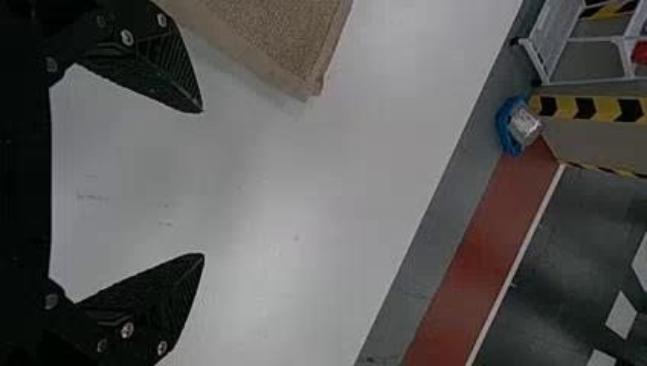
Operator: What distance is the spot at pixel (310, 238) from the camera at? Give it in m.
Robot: Measured from the camera, the spot at pixel (310, 238) is 0.31 m away.
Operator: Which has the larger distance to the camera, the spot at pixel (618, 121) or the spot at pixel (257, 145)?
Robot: In terms of distance to the camera, between the spot at pixel (618, 121) and the spot at pixel (257, 145) the larger belongs to the spot at pixel (618, 121).
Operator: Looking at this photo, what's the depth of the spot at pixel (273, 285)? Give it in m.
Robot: The spot at pixel (273, 285) appears at a camera distance of 0.30 m.
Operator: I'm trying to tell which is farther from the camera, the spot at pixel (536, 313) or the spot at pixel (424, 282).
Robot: For the spot at pixel (536, 313) versus the spot at pixel (424, 282), the deeper object is the spot at pixel (536, 313).
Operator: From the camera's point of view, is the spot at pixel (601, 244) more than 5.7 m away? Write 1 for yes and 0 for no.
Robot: 0
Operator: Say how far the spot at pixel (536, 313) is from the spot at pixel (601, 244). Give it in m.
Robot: The distance from the spot at pixel (536, 313) to the spot at pixel (601, 244) is 1.47 m.
